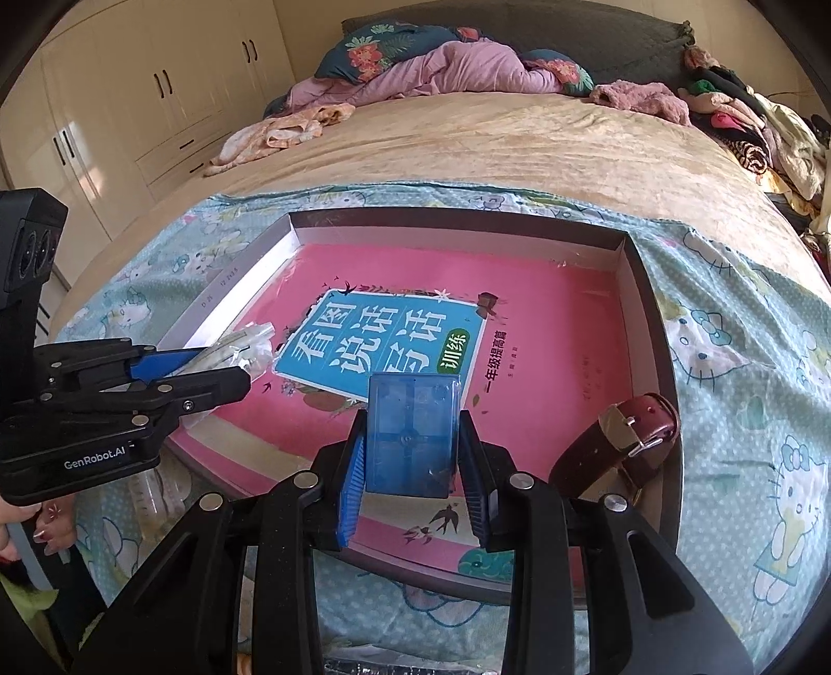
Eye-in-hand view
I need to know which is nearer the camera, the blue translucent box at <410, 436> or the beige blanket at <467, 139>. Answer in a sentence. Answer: Between the blue translucent box at <410, 436> and the beige blanket at <467, 139>, the one more in the foreground is the blue translucent box.
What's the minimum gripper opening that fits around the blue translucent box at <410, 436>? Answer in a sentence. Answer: The real width of the blue translucent box at <410, 436> is roughly 28 mm.
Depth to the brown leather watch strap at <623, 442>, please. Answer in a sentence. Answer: From the lens, the brown leather watch strap at <623, 442> is about 66 mm away.
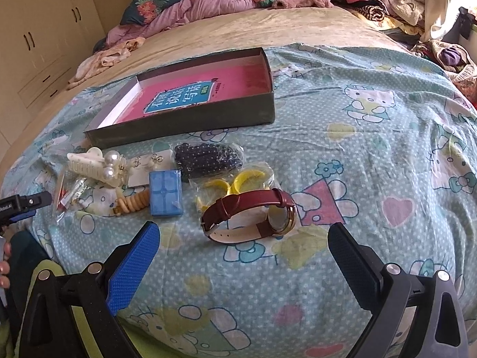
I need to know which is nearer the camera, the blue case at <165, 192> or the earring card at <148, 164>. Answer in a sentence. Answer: Between the blue case at <165, 192> and the earring card at <148, 164>, the one more in the foreground is the blue case.
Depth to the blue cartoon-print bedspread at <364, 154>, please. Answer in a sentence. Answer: From the lens, the blue cartoon-print bedspread at <364, 154> is about 196 mm away.
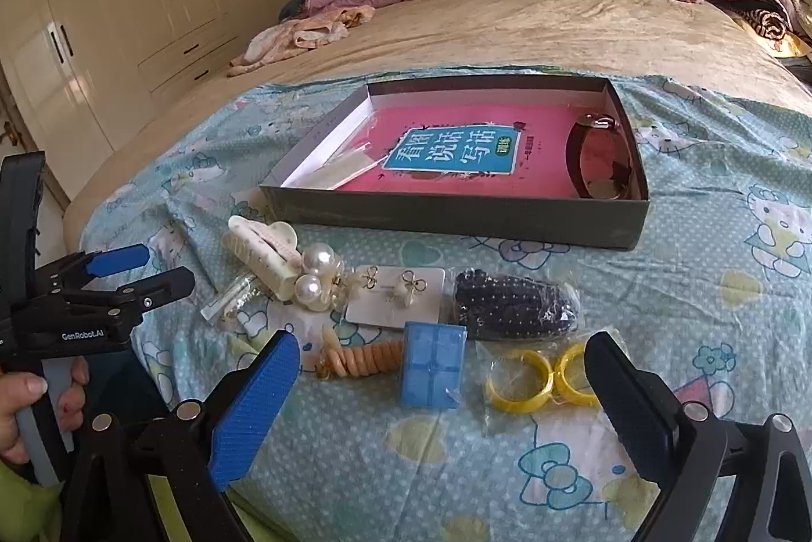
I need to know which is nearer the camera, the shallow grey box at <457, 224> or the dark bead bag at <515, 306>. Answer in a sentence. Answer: Between the shallow grey box at <457, 224> and the dark bead bag at <515, 306>, the one more in the foreground is the dark bead bag.
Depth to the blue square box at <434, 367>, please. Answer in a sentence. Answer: From the lens, the blue square box at <434, 367> is about 166 mm away.
